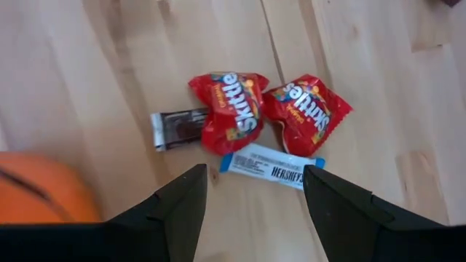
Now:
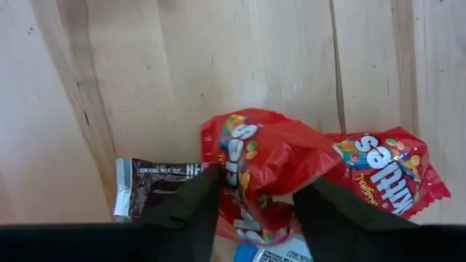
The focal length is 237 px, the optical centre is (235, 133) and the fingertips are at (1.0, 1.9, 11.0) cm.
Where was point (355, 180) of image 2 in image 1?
[286, 108]
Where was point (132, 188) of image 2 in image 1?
[163, 129]
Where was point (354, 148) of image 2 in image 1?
[282, 91]
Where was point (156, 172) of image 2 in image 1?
[175, 116]
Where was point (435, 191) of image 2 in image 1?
[344, 109]
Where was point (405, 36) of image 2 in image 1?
[311, 23]
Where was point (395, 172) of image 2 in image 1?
[306, 98]
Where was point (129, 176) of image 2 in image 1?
[160, 122]
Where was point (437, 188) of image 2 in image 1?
[345, 107]
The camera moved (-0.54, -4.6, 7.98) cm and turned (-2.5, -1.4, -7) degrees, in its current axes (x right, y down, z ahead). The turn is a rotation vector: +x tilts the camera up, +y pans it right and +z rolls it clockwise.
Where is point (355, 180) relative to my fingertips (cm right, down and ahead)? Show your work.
In image 1: (286, 108)
Lens distortion: small
With the camera's turn undone = (286, 108) rotated by (2.5, 1.4, 7) degrees = (296, 104)
Shift in y = 104 - 180 = -76 px
Pixels from centre = 104 - 133 = -29 px
Depth = (focal length * move down - pixels from centre * move ahead) / shift = (237 * (-4.6) - (-29) * 7.98) / (-76) = (-1090.2 - (-231.42)) / (-76) = -858.78 / (-76) = 11.3 cm
Right of the camera = (x - centre x) * depth / focal length = (355 - 235) * 11.3 / 237 = 5.7 cm
Down from the camera = (y - centre y) * depth / focal length = (180 - 133) * 11.3 / 237 = 2.2 cm
Offset = (right, down, depth) - fingertips = (5.7, 2.2, 11.3) - (1.0, 1.9, 11.0) = (4.7, 0.3, 0.3) cm
Is that point where the fingertips would close? maybe
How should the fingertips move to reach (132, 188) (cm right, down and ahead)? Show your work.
In image 1: (163, 129)
Lens distortion: small
With the camera's turn undone = (163, 129) rotated by (2.5, 1.4, 7) degrees = (171, 110)
Shift in y = 110 - 188 = -78 px
Pixels from centre = 110 - 133 = -23 px
Depth = (focal length * move down - pixels from centre * move ahead) / shift = (237 * (-4.6) - (-23) * 7.98) / (-78) = (-1090.2 - (-183.54)) / (-78) = -906.66 / (-78) = 11.6 cm
Right of the camera = (x - centre x) * depth / focal length = (132 - 235) * 11.6 / 237 = -5.0 cm
Down from the camera = (y - centre y) * depth / focal length = (188 - 133) * 11.6 / 237 = 2.7 cm
Offset = (right, down, depth) - fingertips = (-5.0, 2.7, 11.6) - (1.0, 1.9, 11.0) = (-6.0, 0.8, 0.6) cm
Is that point where the fingertips would close? no
